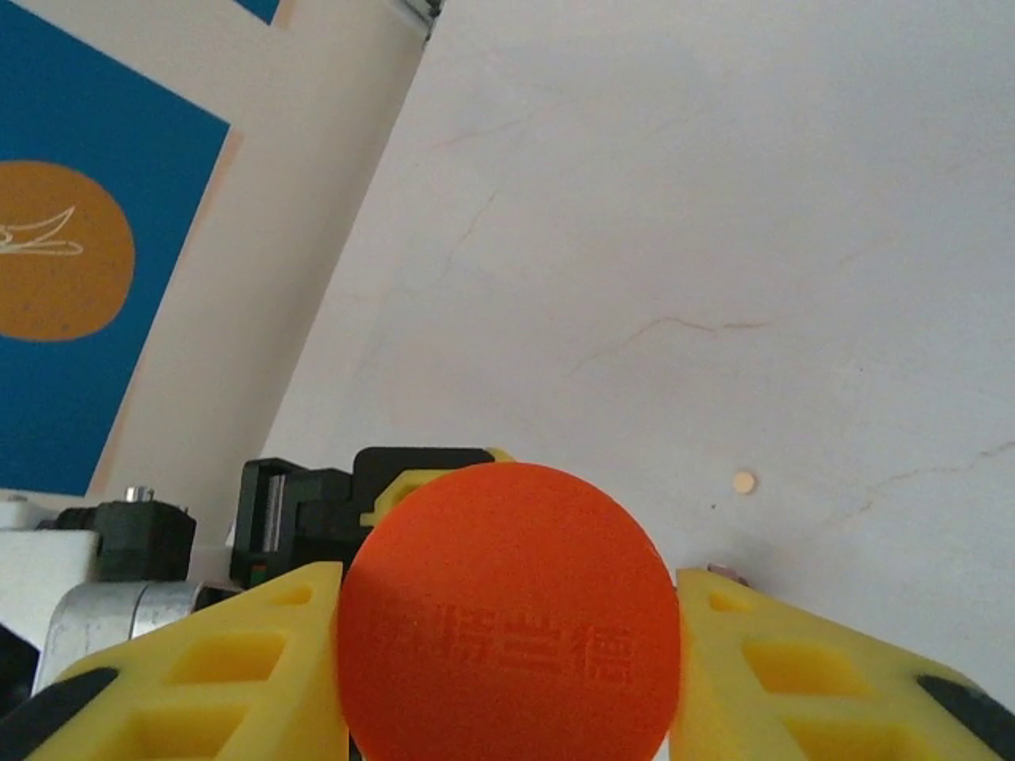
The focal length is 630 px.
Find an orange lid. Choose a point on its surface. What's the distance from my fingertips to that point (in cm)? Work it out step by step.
Where the fingertips would meet: pixel (513, 603), depth: about 9.4 cm
Orange lid: pixel (509, 619), depth: about 7.8 cm
Forward = object depth - fingertip depth = 7.8 - 9.4 = -1.6 cm
Right of the fingertips: about -0.1 cm
Down from the fingertips: about -0.4 cm
Straight-line distance = sqrt(forward^2 + right^2 + down^2) = sqrt((-1.6)^2 + (-0.1)^2 + (-0.4)^2) = 1.7 cm
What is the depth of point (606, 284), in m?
0.427
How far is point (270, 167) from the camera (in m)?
0.672
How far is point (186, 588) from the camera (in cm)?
10.7
